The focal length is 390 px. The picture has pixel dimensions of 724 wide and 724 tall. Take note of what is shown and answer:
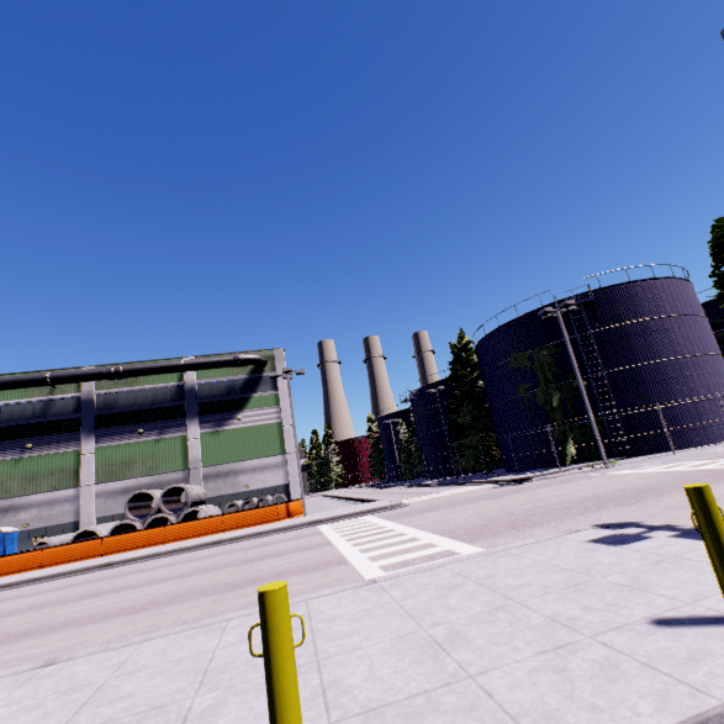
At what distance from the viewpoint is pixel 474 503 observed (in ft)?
58.9

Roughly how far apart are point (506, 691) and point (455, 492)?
2408 cm

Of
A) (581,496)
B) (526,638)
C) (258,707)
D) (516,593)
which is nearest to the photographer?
(258,707)

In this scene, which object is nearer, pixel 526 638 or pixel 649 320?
pixel 526 638

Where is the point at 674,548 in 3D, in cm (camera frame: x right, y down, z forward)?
(469, 281, 572)

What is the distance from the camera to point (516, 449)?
3275 cm

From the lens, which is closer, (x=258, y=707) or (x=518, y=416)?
(x=258, y=707)

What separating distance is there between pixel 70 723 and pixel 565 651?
16.0ft

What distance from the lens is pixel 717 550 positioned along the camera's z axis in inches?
139

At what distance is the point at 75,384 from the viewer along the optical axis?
34.1 metres

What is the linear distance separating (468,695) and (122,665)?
4748 mm

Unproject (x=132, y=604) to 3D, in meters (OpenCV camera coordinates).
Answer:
(-5.84, 6.23, 10.07)

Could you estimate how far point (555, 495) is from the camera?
15.8 m

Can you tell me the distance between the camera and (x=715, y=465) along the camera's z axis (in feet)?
51.7

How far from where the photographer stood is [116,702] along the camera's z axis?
4.18 meters

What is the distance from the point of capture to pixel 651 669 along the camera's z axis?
298 cm

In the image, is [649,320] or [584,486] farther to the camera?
[649,320]

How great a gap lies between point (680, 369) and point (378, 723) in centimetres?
3250

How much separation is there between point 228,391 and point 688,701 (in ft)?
120

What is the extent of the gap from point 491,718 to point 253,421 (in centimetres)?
3481

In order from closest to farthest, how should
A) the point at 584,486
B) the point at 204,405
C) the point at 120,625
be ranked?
the point at 120,625 < the point at 584,486 < the point at 204,405

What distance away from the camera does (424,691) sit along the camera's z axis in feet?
10.8

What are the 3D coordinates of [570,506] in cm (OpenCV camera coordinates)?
(681, 474, 1256)
